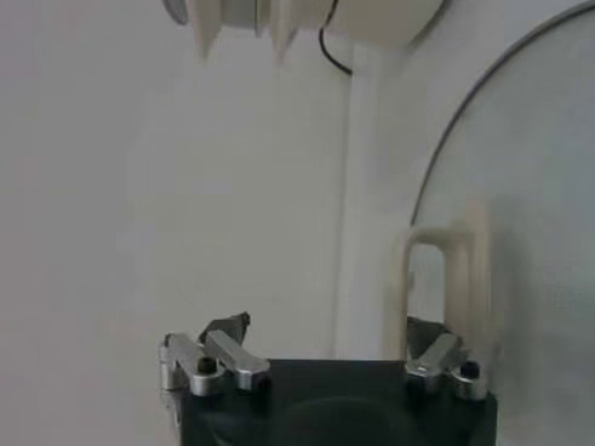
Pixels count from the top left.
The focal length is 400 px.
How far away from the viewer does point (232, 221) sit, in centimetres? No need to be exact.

about 56 centimetres

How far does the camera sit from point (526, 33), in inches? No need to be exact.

about 8 inches

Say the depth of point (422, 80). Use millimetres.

about 335 millimetres

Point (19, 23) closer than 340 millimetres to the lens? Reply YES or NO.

NO

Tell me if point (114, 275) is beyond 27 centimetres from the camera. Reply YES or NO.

YES

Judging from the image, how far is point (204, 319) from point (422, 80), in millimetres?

about 395 millimetres

